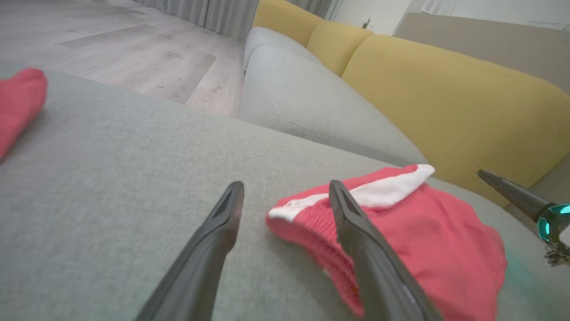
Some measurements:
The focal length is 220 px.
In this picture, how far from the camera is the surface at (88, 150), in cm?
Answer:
Approximately 16.4 cm.
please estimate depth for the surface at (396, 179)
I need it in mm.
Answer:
Approximately 272 mm.
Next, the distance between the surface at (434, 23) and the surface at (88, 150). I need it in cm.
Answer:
Approximately 173.5 cm.
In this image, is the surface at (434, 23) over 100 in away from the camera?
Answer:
No.
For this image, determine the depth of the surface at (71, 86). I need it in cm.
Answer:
Approximately 22.5 cm.
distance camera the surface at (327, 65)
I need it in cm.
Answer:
Approximately 172.3 cm.
